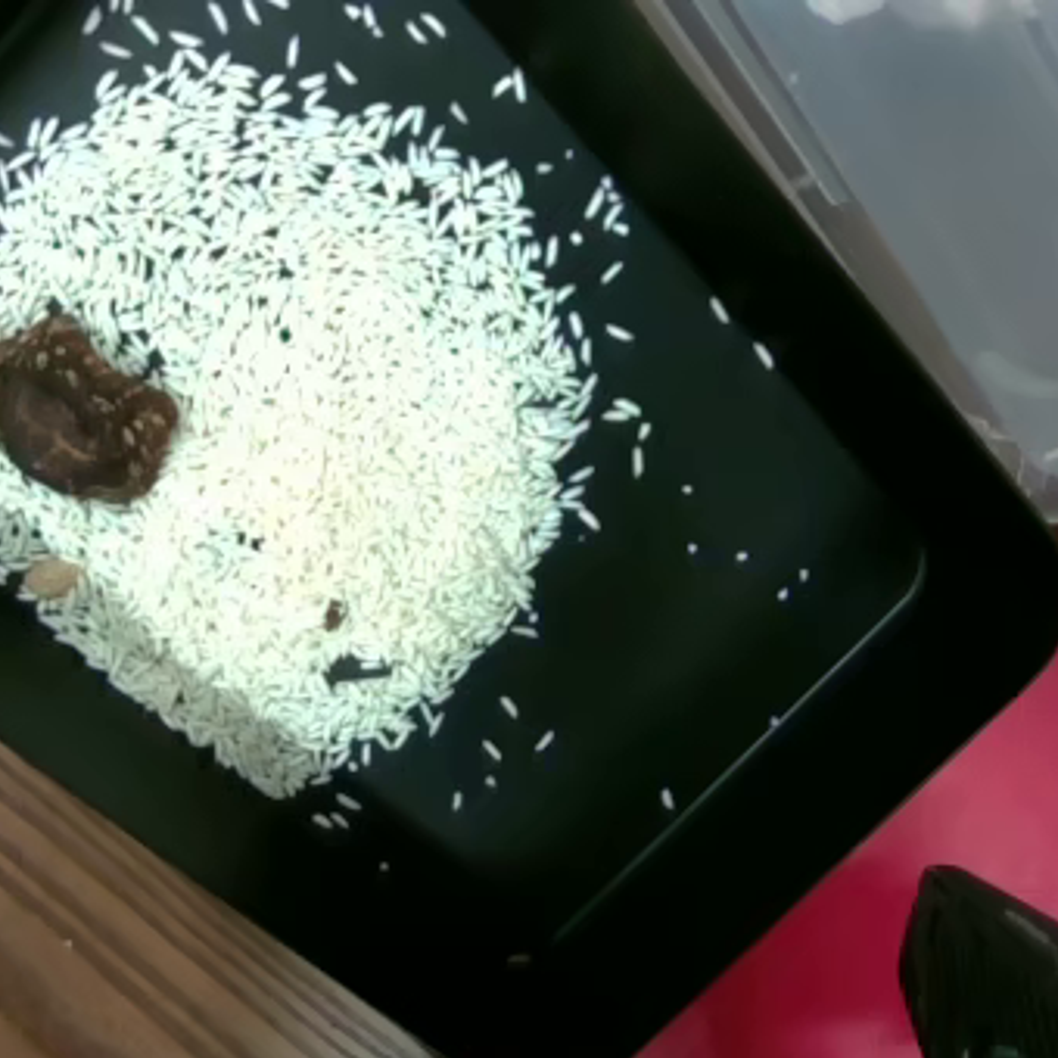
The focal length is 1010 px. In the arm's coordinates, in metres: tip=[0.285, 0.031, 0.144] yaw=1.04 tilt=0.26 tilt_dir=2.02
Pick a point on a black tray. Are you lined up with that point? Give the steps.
Black tray: pixel (533, 916)
Going straight down, the gripper lands at: (328, 552)
Error right in the image ≈ 0.056 m
Error up in the image ≈ -0.107 m
Image right, in the arm's axes = (cos(yaw), sin(yaw)) = (cos(1.04), sin(1.04)) = (0.506, 0.862)
Image up, in the arm's axes = (-sin(yaw), cos(yaw)) = (-0.862, 0.506)
Move = error right × image right + error up × image up = 0.056 × (0.506, 0.862) + (-0.107) × (-0.862, 0.506) = (0.121, -0.006) m
New position = tip + move = (0.285, 0.031) + (0.121, -0.006) = (0.406, 0.025) m
Distance to move = √(0.121² + (-0.006)²) = 0.121 m
Lined up (within 0.02 m)? 0.121 ≥ 0.02, so no
